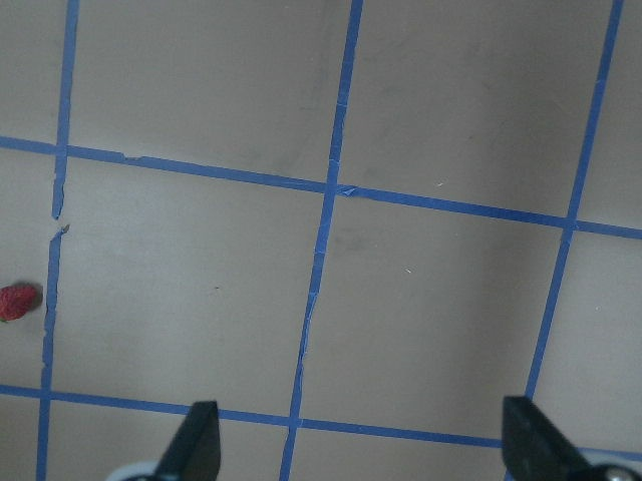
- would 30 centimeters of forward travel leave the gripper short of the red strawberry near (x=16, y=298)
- no
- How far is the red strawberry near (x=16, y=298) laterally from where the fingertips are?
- Around 11.4 inches to the left.
